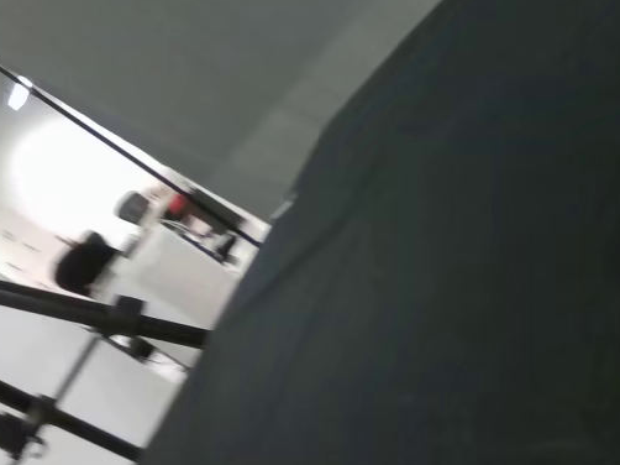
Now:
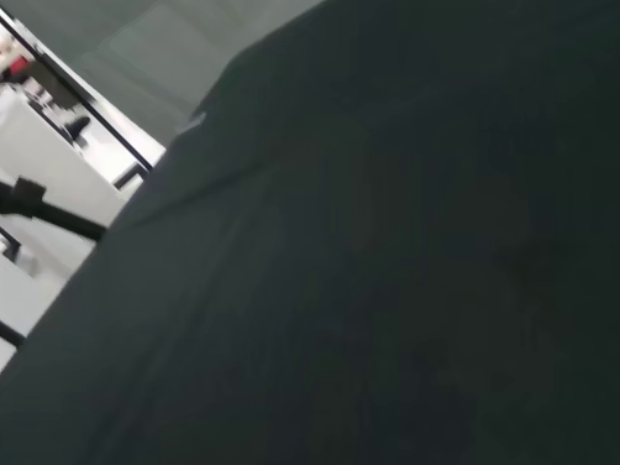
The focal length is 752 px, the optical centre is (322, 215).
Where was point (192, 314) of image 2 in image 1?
[273, 407]
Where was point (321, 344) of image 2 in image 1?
[398, 416]
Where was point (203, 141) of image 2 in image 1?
[294, 217]
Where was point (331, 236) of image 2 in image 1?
[407, 279]
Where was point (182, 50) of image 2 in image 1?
[302, 148]
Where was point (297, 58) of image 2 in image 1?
[375, 107]
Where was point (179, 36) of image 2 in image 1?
[297, 136]
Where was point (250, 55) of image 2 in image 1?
[336, 121]
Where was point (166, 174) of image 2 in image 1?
[262, 261]
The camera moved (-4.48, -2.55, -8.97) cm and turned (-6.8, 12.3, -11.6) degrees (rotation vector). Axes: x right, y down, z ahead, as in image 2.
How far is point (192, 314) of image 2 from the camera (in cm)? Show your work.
Same point in image 1: (273, 407)
Lens distortion: small
Without the rotation = (273, 407) rotated by (6.8, -12.3, 11.6) degrees = (80, 290)
Shift in x = 80 - 192 = -112 px
Pixels from centre = 80 - 322 = -242 px
Depth = (focal length * move right - pixels from centre * move ahead) / shift = (752 * (-4.48) - (-242) * (-8.97)) / (-112) = (-3368.96 - 2170.74) / (-112) = -5539.7 / (-112) = 49.5 cm
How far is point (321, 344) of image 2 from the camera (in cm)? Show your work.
Same point in image 1: (398, 416)
Lens distortion: small
Without the rotation = (398, 416) rotated by (6.8, -12.3, 11.6) degrees = (205, 319)
Shift in x = 205 - 321 = -116 px
Pixels from centre = 205 - 322 = -117 px
Depth = (focal length * move right - pixels from centre * move ahead) / shift = (752 * (-4.48) - (-117) * (-8.97)) / (-116) = (-3368.96 - 1049.49) / (-116) = -4418.45 / (-116) = 38.1 cm
